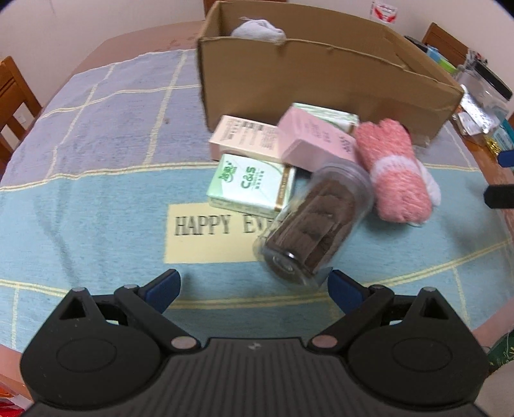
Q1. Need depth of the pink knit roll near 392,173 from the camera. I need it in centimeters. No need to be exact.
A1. 13 cm

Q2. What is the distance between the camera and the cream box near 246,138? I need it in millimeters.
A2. 201 mm

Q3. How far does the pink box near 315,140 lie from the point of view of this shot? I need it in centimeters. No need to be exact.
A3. 17 cm

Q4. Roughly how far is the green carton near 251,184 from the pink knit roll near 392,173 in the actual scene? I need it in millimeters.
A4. 104 mm

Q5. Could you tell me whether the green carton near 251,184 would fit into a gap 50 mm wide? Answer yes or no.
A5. no

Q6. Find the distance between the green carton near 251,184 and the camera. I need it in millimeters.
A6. 184 mm

